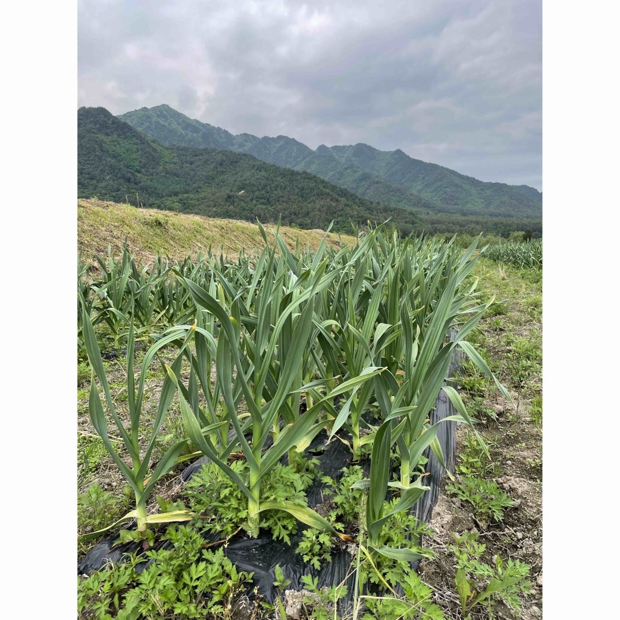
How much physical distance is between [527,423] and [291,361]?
1.27 meters

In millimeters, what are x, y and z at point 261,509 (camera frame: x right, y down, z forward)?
(-110, 454, 836)

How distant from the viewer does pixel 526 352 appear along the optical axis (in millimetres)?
2373

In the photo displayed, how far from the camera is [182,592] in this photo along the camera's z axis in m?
0.68

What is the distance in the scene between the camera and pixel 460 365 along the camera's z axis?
2.22 m

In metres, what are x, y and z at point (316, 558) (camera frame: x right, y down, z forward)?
(0.01, 0.52, 0.76)

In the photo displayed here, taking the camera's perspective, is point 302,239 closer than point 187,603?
No

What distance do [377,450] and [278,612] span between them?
0.35m

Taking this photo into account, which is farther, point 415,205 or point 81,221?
point 415,205

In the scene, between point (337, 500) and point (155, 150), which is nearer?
point (337, 500)

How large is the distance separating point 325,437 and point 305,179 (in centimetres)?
3445

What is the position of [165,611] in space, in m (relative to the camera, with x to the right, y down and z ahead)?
(-0.26, 0.55, 0.67)

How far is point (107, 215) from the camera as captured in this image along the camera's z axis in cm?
764

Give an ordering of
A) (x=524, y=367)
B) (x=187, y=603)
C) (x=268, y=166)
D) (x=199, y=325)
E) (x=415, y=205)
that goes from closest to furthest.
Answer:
(x=187, y=603) → (x=199, y=325) → (x=524, y=367) → (x=268, y=166) → (x=415, y=205)

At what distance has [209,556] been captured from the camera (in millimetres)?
735

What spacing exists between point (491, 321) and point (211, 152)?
44.2m

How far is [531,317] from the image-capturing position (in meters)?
3.56

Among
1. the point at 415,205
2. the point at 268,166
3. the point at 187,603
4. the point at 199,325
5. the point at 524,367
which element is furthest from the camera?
the point at 415,205

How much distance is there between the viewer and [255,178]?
3322cm

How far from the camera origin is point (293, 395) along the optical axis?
1094 millimetres

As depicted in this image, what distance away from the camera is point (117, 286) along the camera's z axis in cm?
258

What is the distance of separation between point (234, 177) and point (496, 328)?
35.4 metres

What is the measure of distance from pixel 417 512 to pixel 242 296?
1321 mm
